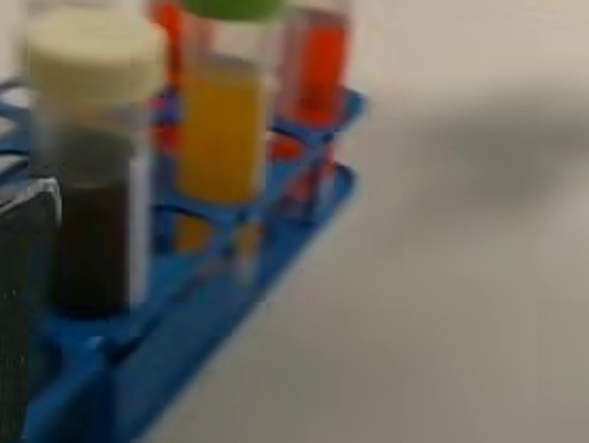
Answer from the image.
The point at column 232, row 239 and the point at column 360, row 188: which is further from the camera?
point at column 360, row 188

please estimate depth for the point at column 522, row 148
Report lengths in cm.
42.3

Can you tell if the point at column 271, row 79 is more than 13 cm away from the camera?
yep

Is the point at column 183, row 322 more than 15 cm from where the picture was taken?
yep

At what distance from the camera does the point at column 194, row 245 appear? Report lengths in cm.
26.1

